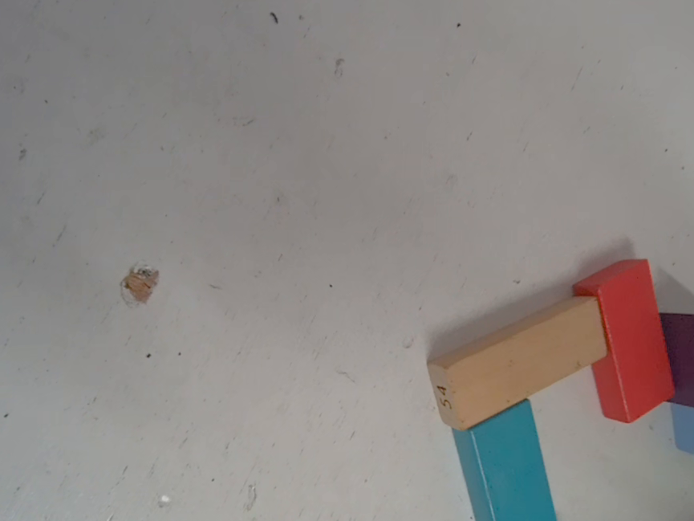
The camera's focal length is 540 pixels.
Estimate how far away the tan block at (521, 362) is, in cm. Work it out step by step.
True size ≈ 2.8 cm
Opposite edges: (505, 327), (535, 392)
Size in pixels = √((535 − 505)² + (392 − 327)²) = 72 px
Distance = focal length × true size ÷ size in pixels = 540 × 2.8 ÷ 72 = 21.0 cm
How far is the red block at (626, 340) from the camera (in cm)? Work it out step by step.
True size ≈ 6.5 cm
Opposite edges: (609, 266), (643, 415)
Size in pixels = √((643 − 609)² + (415 − 266)²) = 153 px
Distance = focal length × true size ÷ size in pixels = 540 × 6.5 ÷ 153 = 22.9 cm
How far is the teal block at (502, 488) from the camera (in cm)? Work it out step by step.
True size ≈ 3.3 cm
Opposite edges: (470, 497), (547, 477)
Size in pixels = √((547 − 470)² + (497 − 477)²) = 80 px
Distance = focal length × true size ÷ size in pixels = 540 × 3.3 ÷ 80 = 22.3 cm
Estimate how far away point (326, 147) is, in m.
0.191
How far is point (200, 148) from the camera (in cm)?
17.5
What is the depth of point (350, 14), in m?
0.191
